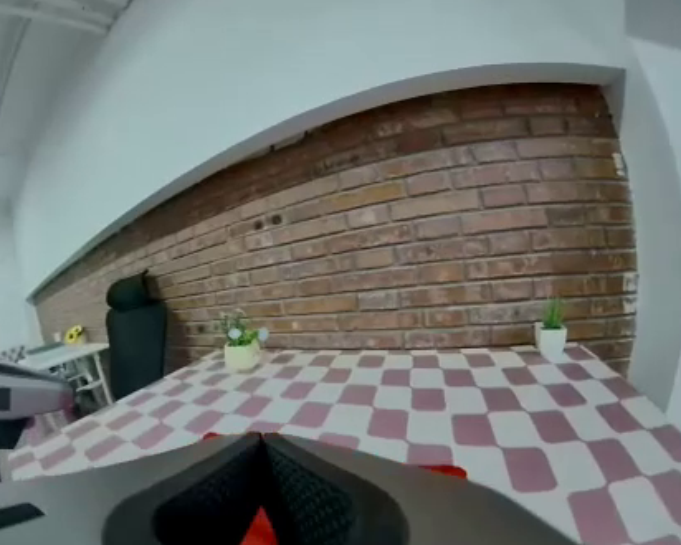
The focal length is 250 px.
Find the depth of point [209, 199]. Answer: The depth is 34.1in.
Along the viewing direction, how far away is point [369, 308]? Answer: Depth: 29.4in.
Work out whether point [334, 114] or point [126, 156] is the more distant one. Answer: I think point [126, 156].
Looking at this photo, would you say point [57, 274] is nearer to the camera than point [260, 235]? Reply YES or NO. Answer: NO.
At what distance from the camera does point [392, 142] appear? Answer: The depth is 27.4in.
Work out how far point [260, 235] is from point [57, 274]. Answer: My estimate is 92.6in.
